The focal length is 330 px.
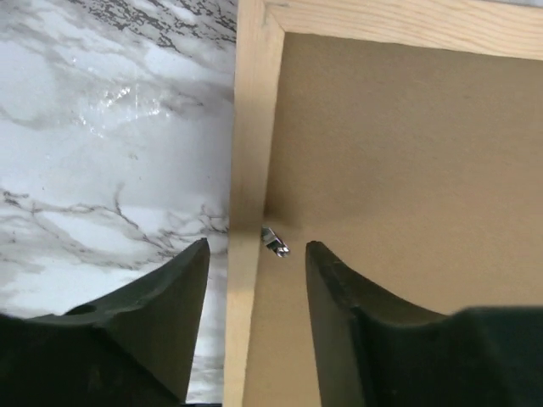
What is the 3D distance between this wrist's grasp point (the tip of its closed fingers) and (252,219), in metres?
0.01

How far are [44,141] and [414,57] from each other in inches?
5.98

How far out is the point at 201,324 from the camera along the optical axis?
221 millimetres

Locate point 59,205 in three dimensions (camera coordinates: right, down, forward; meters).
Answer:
(-0.103, -0.001, 0.159)

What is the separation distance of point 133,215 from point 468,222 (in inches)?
6.73

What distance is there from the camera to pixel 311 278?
0.412ft

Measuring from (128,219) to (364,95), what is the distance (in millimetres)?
124

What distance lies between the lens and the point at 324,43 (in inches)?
4.56

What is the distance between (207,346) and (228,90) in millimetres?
183

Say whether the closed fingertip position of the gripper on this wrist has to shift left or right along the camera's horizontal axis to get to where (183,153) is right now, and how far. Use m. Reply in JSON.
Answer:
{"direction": "left", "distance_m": 0.033}

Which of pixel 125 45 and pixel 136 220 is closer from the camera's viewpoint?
pixel 125 45

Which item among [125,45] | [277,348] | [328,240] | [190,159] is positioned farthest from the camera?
[277,348]

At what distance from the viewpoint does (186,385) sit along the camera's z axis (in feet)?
0.35

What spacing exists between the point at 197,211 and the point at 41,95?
79mm

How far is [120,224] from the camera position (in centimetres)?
16.7

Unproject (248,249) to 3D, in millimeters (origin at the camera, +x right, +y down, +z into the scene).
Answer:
(-13, 21, 165)

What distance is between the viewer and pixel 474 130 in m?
0.14

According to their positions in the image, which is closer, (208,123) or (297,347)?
(208,123)

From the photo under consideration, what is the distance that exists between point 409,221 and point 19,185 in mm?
186

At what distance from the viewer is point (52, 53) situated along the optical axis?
0.12m

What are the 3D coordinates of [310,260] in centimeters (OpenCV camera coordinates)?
(1.4, 2.1, 12.9)

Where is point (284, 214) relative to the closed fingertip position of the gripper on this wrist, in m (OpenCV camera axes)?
(0.012, -0.016, 0.011)

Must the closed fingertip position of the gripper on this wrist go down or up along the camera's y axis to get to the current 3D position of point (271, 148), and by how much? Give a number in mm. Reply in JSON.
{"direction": "up", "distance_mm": 43}

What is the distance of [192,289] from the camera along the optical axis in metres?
0.11

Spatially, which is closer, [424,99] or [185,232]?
[424,99]

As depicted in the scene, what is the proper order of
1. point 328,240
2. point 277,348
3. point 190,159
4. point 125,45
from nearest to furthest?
1. point 125,45
2. point 190,159
3. point 328,240
4. point 277,348

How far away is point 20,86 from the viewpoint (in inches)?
4.96
